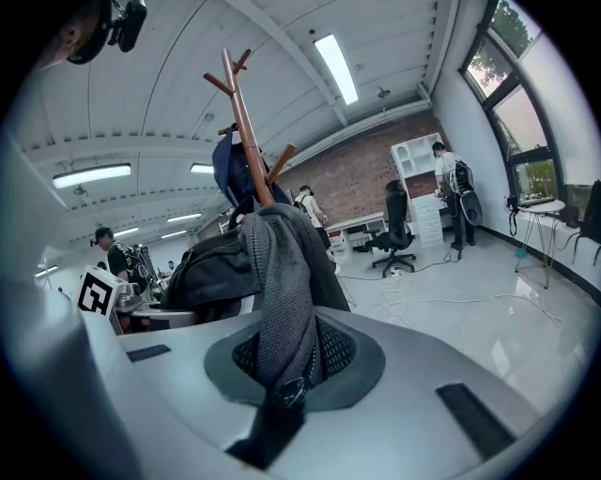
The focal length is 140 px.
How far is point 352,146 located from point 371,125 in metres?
0.606

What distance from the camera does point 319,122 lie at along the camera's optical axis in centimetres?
237.8

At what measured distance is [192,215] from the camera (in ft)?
13.743

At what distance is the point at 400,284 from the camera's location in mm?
1433

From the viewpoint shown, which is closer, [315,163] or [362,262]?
[362,262]

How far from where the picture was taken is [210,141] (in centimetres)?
191.0

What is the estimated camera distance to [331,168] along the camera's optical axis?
10.008 ft

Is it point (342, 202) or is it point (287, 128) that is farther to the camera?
point (342, 202)

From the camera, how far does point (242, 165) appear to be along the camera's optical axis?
11.68 inches

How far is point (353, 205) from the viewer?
9.913 ft

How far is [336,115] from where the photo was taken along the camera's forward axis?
224.6 cm

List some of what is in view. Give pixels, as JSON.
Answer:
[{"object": "small dark buckle", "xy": [292, 388]}]

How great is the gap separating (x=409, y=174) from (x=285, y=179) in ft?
9.711

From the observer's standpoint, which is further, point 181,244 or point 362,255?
point 181,244

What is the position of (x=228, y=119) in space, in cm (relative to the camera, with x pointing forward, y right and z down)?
(163.0, -108.5, -178.6)

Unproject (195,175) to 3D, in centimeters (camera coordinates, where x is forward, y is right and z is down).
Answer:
(271.3, -244.6, -145.0)

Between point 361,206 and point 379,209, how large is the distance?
40.8 centimetres

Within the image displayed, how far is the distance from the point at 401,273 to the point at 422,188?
6.231 ft
